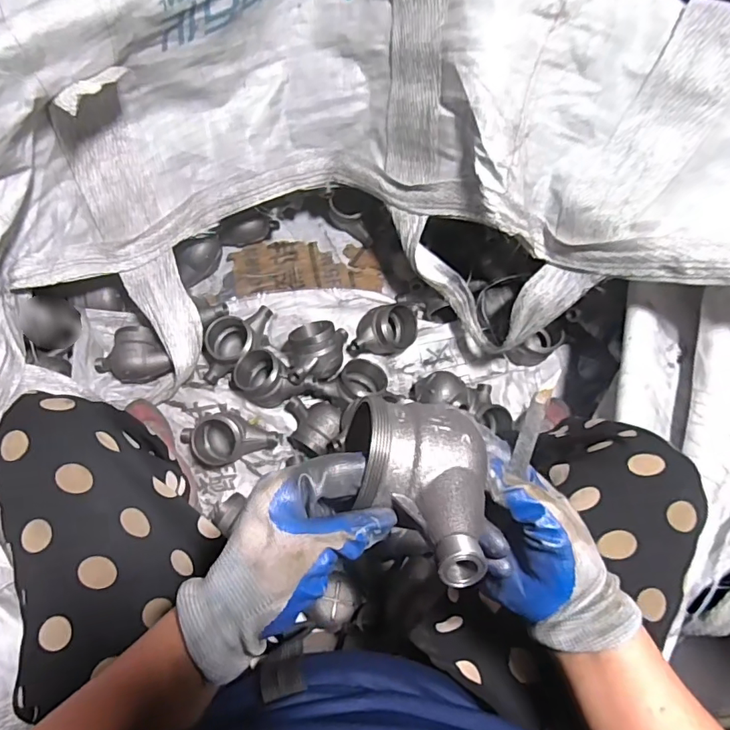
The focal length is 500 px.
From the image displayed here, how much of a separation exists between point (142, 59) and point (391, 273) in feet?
1.717

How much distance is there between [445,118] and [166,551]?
66.5 cm

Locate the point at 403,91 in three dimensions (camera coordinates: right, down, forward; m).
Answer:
(0.051, -0.391, 0.774)

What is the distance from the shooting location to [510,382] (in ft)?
3.096

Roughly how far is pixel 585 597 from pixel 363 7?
0.790 m

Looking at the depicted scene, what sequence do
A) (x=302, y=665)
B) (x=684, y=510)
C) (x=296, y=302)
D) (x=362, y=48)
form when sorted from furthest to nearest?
(x=296, y=302), (x=362, y=48), (x=684, y=510), (x=302, y=665)

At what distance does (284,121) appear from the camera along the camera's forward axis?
0.838 meters

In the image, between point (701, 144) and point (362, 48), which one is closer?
point (701, 144)

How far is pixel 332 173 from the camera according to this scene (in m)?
0.897

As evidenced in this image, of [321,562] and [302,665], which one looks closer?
[321,562]

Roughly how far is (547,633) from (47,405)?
41.3 centimetres

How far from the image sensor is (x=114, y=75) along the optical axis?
63.0 cm

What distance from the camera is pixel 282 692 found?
0.297m

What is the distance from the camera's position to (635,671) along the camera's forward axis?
0.984ft

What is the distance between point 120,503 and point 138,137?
60.1 centimetres

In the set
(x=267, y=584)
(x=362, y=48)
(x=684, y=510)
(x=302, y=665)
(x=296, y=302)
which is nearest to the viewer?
(x=267, y=584)

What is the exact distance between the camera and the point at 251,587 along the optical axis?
9.67 inches

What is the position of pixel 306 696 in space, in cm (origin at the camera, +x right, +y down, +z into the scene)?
(-3.7, 20.8, 29.0)

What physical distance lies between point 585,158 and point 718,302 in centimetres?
26.0

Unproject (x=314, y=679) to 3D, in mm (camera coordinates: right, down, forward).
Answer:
(-34, 208, 307)

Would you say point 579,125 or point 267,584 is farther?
point 579,125

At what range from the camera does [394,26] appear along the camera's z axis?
744mm

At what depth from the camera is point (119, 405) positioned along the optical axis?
0.829 meters
